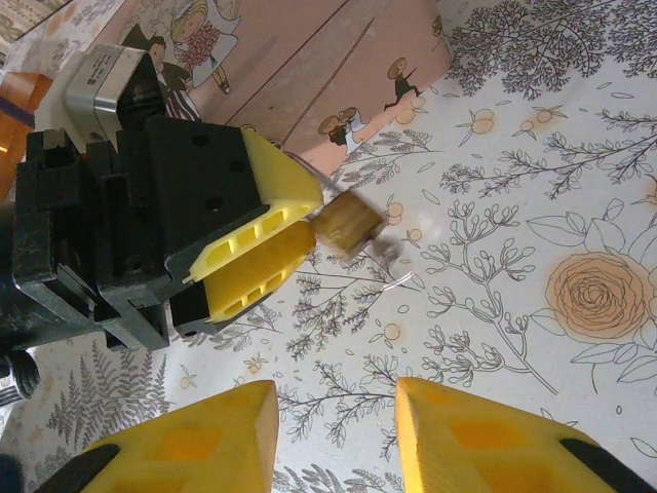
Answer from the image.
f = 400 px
On the wrist cam picture, the padlock at (348, 221) is away from where the fingers aim, vertically, by 4 mm up.
The forward offset of the padlock at (348, 221) from the gripper's fingertips along the gripper's axis is 103 mm.
